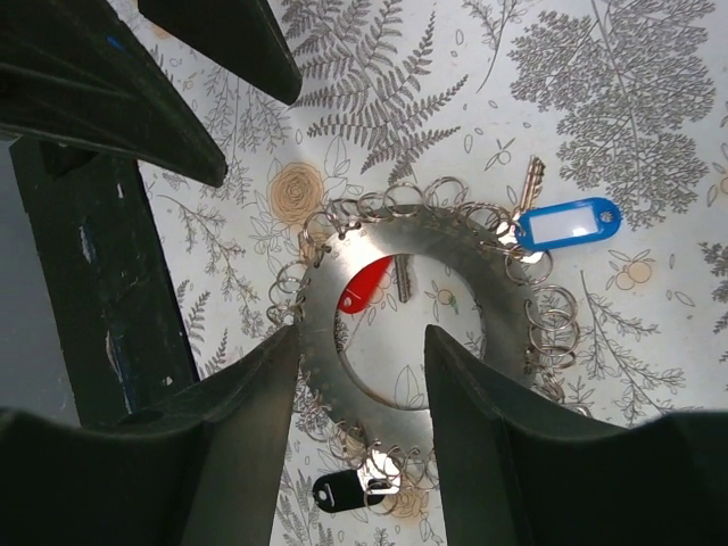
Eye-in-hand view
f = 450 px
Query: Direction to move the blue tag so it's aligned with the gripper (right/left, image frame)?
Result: Left.
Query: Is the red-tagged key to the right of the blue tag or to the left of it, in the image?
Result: Left.
